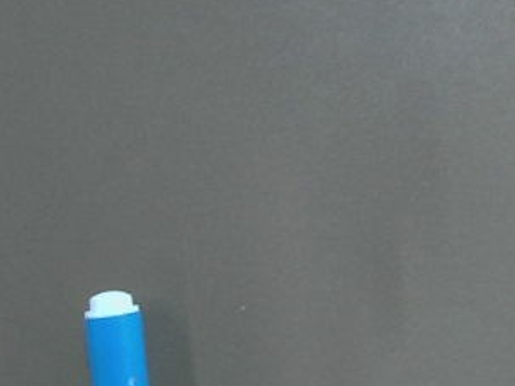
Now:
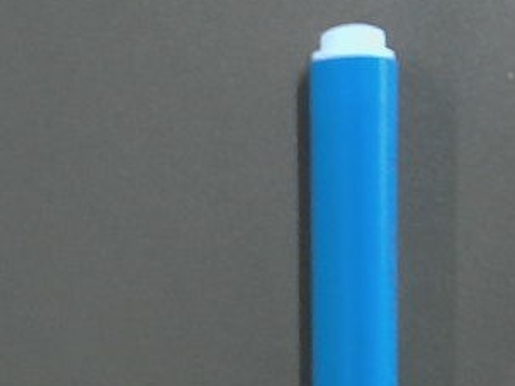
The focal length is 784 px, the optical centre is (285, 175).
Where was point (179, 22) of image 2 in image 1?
[18, 300]
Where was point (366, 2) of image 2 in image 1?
[132, 279]
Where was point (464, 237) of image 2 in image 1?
out of view
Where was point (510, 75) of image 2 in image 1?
[225, 317]
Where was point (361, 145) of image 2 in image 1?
[110, 381]
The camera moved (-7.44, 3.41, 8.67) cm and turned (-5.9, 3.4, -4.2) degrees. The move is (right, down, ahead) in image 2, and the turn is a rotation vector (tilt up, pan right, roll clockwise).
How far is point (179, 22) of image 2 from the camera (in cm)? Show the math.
In image 1: (18, 300)
Lens distortion: small
Corrected for the turn = (18, 300) rotated by (5.9, -3.4, 4.2) degrees = (-38, 198)
Parallax in x = -38 - 179 = -217 px
Pixels from centre = -38 - 285 = -323 px
Depth = (focal length × move right - pixels from centre × move ahead) / parallax = (784 × (-7.44) - (-323) × 8.67) / (-217) = (-5832.96 - (-2800.41)) / (-217) = -3032.55 / (-217) = 14.0 cm
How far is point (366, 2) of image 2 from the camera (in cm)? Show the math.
In image 1: (132, 279)
Lens distortion: small
Corrected for the turn = (132, 279) rotated by (5.9, -3.4, 4.2) degrees = (80, 185)
Parallax in x = 80 - 366 = -286 px
Pixels from centre = 80 - 285 = -205 px
Depth = (focal length × move right - pixels from centre × move ahead) / parallax = (784 × (-7.44) - (-205) × 8.67) / (-286) = (-5832.96 - (-1777.35)) / (-286) = -4055.61 / (-286) = 14.2 cm
